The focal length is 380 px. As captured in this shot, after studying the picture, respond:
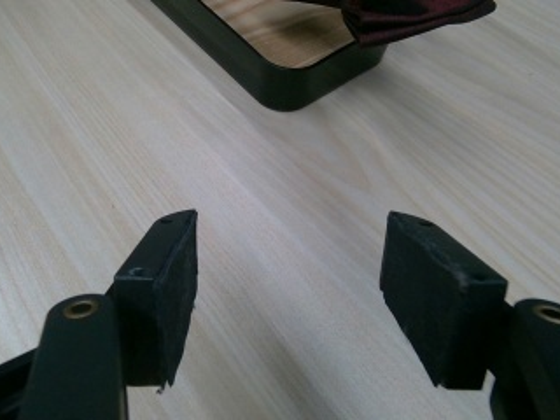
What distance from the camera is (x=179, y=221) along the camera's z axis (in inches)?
3.65

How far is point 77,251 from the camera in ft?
0.52

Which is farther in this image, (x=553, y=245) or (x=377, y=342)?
(x=553, y=245)

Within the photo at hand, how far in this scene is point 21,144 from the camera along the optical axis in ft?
0.59

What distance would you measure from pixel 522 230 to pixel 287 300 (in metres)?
0.12

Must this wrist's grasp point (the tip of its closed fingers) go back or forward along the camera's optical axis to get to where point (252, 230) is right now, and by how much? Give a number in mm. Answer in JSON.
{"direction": "forward", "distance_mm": 60}

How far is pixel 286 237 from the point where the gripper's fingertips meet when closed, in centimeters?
6.1

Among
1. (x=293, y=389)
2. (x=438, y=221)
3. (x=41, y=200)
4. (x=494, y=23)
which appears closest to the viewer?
(x=293, y=389)

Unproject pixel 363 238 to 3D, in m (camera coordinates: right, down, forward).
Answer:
(0.038, 0.013, 0.178)

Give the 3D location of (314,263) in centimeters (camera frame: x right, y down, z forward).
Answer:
(1.5, 2.3, 16.9)

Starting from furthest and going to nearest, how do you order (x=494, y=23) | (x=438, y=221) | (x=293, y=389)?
(x=494, y=23) → (x=438, y=221) → (x=293, y=389)

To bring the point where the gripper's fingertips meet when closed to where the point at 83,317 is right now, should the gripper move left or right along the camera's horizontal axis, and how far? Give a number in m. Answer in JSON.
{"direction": "left", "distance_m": 0.035}

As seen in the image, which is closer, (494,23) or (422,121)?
(422,121)

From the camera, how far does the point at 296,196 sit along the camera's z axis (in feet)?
0.61

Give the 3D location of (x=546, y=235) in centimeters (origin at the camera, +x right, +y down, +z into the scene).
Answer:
(12.8, 1.2, 19.2)

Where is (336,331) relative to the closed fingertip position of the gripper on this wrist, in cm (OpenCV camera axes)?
(2.2, 4.3, 4.3)

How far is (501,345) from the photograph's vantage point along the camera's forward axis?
70 mm

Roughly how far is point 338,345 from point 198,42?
18.7cm

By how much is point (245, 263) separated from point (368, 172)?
0.264 ft

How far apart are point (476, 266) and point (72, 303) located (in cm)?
7.5

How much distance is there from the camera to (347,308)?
0.528ft

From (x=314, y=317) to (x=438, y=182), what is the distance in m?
0.10

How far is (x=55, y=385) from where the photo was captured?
0.162ft

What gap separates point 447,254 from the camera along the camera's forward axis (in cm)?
7.9

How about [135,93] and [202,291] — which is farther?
[135,93]

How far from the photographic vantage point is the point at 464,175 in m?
0.20

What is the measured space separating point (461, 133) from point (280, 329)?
15.2cm
